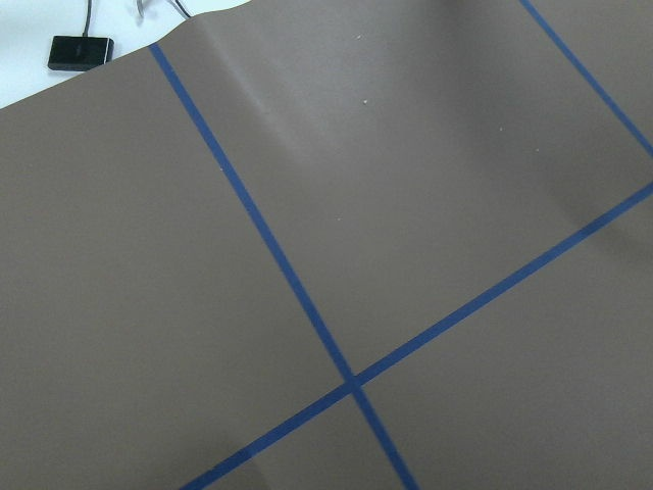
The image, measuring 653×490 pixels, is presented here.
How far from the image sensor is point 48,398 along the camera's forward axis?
0.39 meters

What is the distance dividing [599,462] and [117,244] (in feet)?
1.54

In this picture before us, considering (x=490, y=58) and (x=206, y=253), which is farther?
(x=490, y=58)

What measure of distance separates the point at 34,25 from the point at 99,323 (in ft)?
1.45

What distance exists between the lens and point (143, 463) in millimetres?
383

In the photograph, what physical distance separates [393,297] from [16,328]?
1.085 ft

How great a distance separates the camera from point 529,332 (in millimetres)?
440

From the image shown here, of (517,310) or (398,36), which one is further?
(398,36)

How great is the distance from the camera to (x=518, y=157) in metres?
0.49

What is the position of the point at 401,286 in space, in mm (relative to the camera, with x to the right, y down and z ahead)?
(70, 37, 443)

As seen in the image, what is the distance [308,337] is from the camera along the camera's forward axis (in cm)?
42.3

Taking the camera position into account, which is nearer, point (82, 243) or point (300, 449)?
point (300, 449)

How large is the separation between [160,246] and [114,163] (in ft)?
0.32

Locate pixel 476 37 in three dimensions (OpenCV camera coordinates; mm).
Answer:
(169, -235, 531)

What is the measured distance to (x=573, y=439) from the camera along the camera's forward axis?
0.41 m

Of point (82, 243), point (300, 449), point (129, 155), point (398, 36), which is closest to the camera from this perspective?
point (300, 449)

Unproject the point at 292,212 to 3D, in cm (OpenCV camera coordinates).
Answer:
(-3.3, -3.3, 45.5)

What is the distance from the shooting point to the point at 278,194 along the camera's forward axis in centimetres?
45.9

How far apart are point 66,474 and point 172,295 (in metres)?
0.16

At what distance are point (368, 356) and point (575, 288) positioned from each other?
0.21 metres

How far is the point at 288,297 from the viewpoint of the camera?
432 millimetres

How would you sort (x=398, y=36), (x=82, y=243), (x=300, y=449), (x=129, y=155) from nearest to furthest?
(x=300, y=449), (x=82, y=243), (x=129, y=155), (x=398, y=36)

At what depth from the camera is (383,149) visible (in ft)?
1.58
